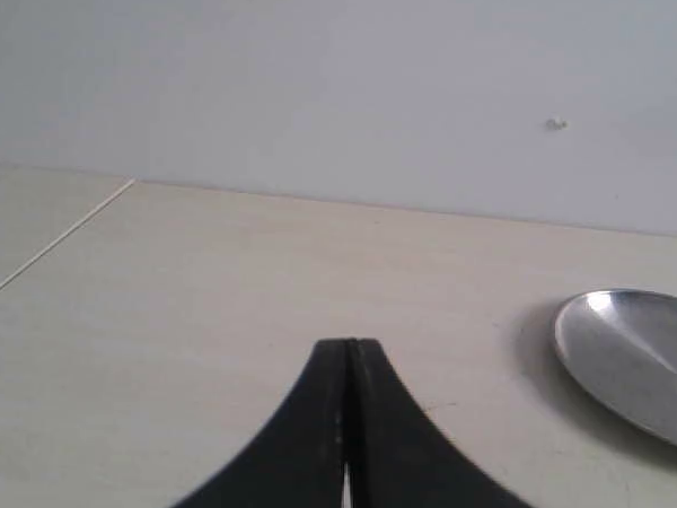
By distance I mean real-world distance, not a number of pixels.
The segment joining point (x=258, y=488) and point (x=466, y=480) has a length of 2.5 centimetres.
The distance between the camera and point (x=547, y=235) comes out to 66.8 centimetres.
The depth of point (x=258, y=488) is 6.7 centimetres.
A string stretched from point (x=198, y=438) to point (x=188, y=355) would measure 8.6 centimetres.
Out of point (x=188, y=355) and point (x=484, y=219), closest to the camera is point (x=188, y=355).
